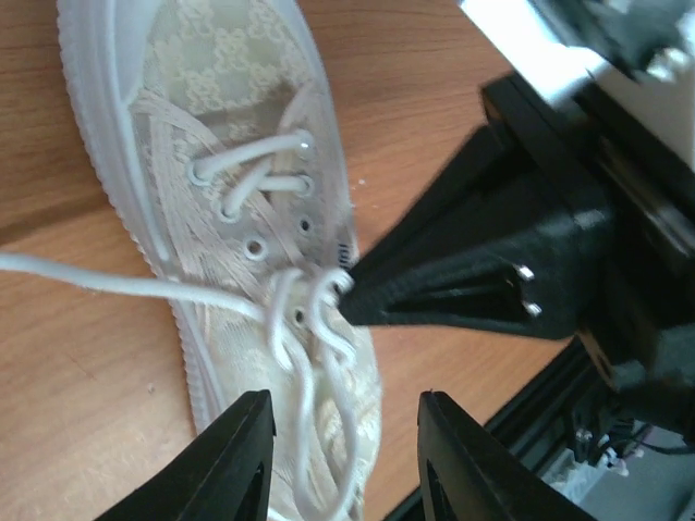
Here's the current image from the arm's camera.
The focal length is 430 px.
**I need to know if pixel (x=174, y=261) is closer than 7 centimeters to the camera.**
No

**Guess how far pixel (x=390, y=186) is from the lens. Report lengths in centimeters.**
Roughly 25.8 centimeters from the viewpoint.

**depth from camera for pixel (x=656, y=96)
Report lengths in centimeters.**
Estimated at 9.8 centimeters.

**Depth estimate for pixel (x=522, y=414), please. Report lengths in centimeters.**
I'd say 36.4 centimeters.

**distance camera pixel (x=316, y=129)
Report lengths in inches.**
Around 6.7 inches.

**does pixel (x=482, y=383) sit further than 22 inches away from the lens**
No

